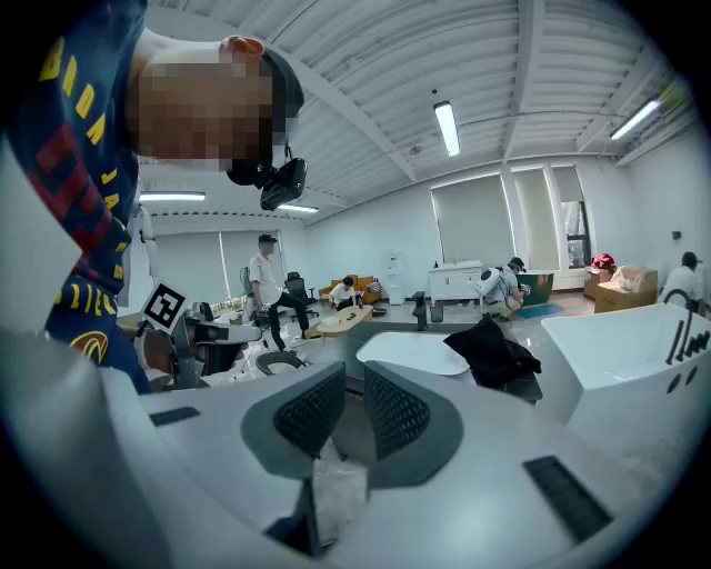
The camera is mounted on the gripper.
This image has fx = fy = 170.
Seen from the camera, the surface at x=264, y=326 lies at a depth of 3.4 m.
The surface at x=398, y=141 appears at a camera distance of 2.1 m.
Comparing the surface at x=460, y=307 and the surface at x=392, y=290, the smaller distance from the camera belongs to the surface at x=460, y=307.
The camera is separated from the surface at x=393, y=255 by 3.9 m.
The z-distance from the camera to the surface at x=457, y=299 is 3.0 m.
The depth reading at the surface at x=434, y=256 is 3.5 m.
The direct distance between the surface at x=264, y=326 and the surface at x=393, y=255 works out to 3.4 m.
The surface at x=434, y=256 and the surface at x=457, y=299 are 1.1 m apart.
